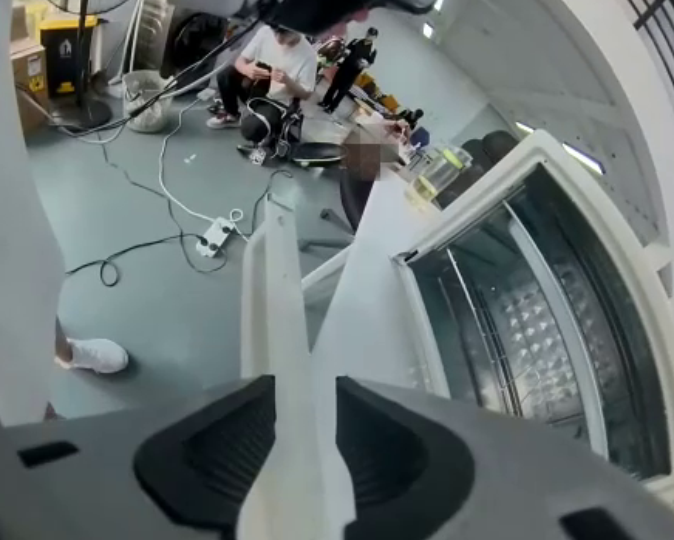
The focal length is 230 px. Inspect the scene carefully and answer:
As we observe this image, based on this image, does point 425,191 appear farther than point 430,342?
Yes

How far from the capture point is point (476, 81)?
14.771 feet

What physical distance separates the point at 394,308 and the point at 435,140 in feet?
23.716

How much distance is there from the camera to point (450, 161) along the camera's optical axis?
1.549 feet

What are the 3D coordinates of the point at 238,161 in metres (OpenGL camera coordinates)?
(-0.613, 0.696, -1.307)

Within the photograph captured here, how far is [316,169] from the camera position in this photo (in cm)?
180.4

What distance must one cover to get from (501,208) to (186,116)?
74.52 inches

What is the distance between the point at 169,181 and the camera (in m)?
0.942

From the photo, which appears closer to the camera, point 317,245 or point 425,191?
point 425,191

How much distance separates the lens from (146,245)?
0.747m

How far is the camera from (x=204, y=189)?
105.0 centimetres

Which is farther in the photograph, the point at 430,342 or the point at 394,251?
the point at 394,251

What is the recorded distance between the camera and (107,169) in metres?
0.751

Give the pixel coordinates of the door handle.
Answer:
(279,341)

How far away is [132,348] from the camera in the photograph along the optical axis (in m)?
0.572

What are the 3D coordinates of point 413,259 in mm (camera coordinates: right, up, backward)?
(106, 15, -318)

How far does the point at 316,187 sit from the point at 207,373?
1.404 meters

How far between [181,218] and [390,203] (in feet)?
3.007
